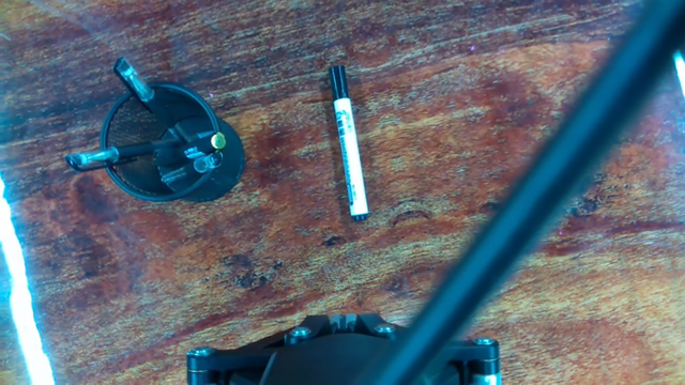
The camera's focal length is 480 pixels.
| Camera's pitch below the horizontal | 86° |
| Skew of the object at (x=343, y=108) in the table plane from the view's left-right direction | 81° |
